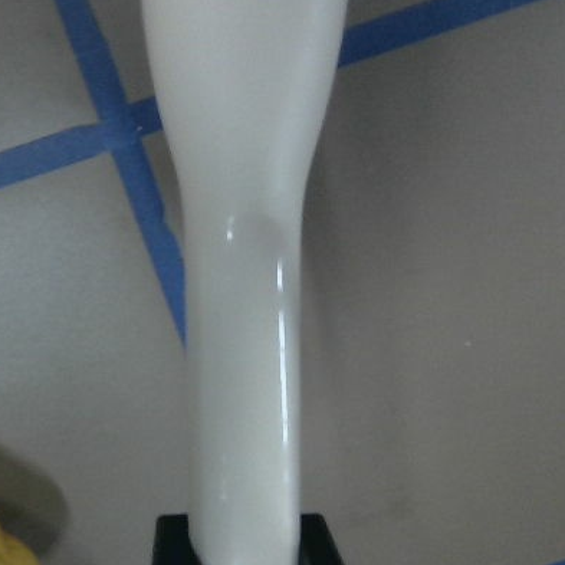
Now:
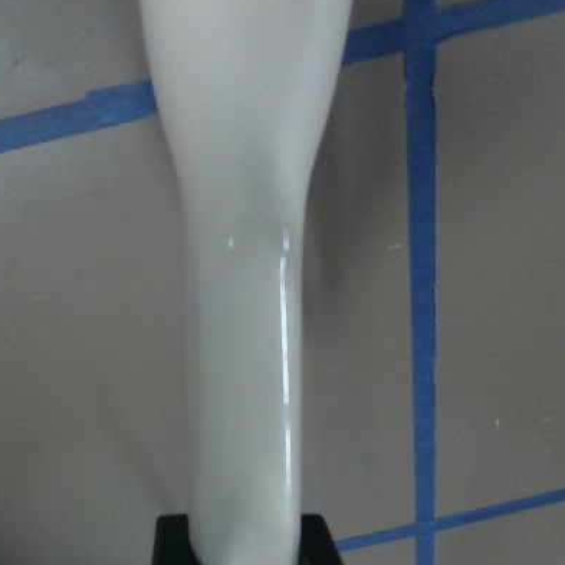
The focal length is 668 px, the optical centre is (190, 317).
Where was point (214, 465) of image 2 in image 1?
moved
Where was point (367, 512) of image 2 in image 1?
out of view
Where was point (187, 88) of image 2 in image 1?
moved
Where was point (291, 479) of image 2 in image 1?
moved
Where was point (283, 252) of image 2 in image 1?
moved
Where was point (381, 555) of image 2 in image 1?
out of view
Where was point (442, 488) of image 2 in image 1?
out of view
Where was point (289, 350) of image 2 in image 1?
moved
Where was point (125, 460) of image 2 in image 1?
out of view
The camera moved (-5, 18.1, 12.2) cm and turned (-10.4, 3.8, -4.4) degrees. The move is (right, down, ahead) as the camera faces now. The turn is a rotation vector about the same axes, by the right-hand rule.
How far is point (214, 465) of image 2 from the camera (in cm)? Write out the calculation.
In image 1: it moved, so can't triangulate
Depth by eye ≈ 12.6 cm
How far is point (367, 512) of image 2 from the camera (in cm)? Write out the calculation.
In image 1: out of view, so can't triangulate
Depth by eye ≈ 32.3 cm
